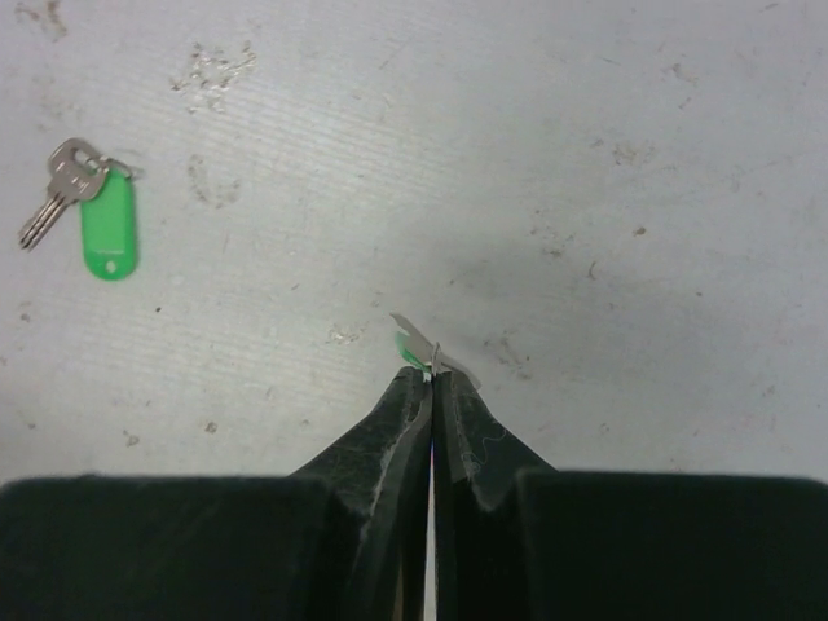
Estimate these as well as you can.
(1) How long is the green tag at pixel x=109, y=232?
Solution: Looks like 0.043m.
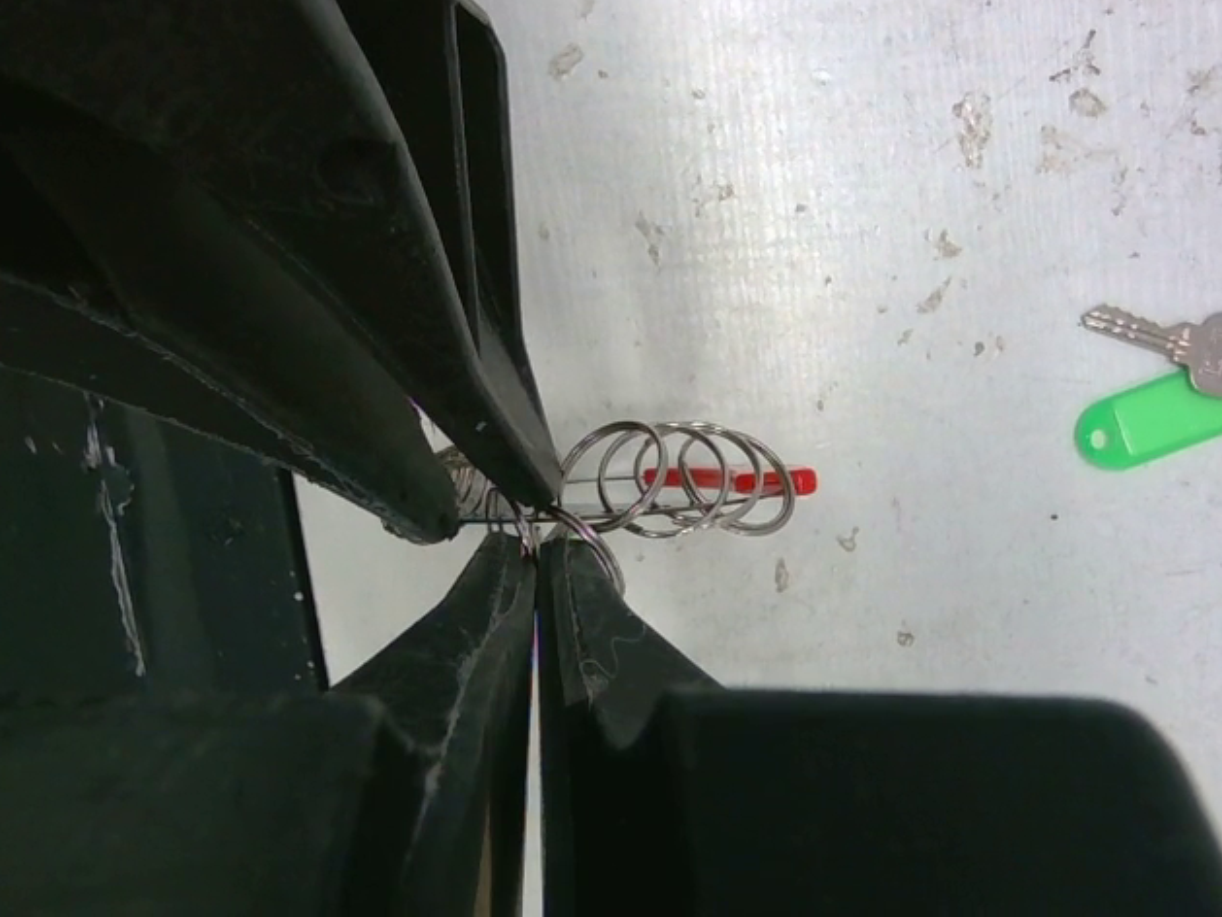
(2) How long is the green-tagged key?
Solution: Looks like 0.041m.
